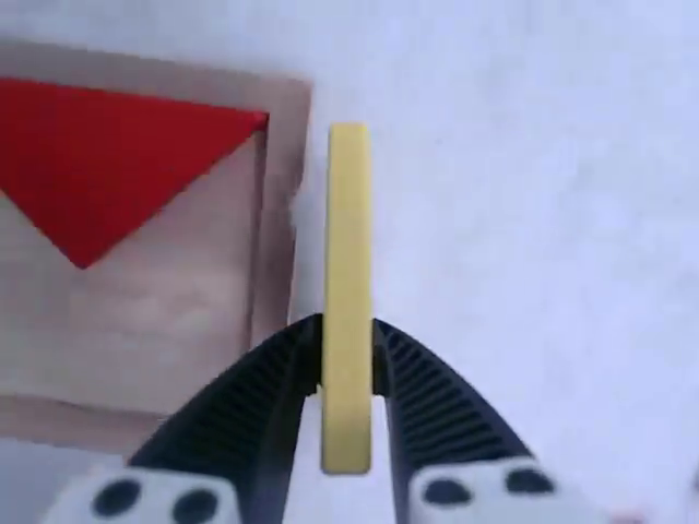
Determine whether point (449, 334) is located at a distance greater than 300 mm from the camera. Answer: nope
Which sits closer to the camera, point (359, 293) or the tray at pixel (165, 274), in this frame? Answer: point (359, 293)
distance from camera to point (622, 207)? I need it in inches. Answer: about 5.3 in
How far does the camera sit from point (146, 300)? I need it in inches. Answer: about 5.6 in
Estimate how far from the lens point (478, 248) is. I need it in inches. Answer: about 5.5 in
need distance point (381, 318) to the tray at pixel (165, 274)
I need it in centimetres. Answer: about 6.3 cm
